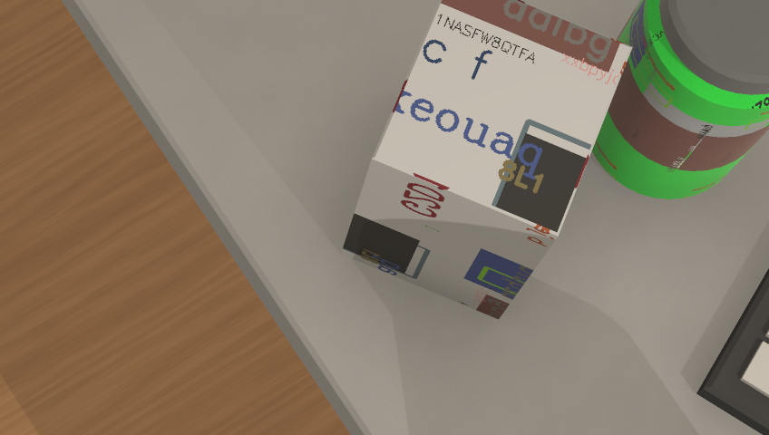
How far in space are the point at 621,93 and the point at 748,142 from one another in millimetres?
46

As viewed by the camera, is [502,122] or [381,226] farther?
[381,226]

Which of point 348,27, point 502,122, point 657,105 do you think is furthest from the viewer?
point 348,27

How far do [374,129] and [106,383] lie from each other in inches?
31.33

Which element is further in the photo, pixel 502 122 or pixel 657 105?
pixel 657 105

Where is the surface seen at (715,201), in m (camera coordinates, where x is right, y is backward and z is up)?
(0.123, -0.782, 0.006)

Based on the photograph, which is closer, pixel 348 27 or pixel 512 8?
pixel 512 8

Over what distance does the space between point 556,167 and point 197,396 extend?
3.012 feet

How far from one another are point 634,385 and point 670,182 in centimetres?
7.5

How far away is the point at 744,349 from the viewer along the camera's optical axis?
754 mm

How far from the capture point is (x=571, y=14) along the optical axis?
79.6 centimetres

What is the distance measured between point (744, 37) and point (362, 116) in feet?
0.567

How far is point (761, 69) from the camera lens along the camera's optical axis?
2.140ft

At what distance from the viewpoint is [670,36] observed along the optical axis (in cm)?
66.2

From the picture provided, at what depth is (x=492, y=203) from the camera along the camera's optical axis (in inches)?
25.37

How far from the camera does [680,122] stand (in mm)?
696

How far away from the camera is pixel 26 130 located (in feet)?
5.166

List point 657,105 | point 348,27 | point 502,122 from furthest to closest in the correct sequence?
point 348,27
point 657,105
point 502,122

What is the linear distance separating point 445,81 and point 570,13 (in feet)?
0.511

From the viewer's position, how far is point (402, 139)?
2.123 feet

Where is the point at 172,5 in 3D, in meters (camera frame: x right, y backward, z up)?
(-0.079, -0.781, 0.079)

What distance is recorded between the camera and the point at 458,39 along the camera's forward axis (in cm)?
65.7

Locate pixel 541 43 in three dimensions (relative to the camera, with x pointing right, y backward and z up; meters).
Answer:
(0.049, -0.660, 0.055)
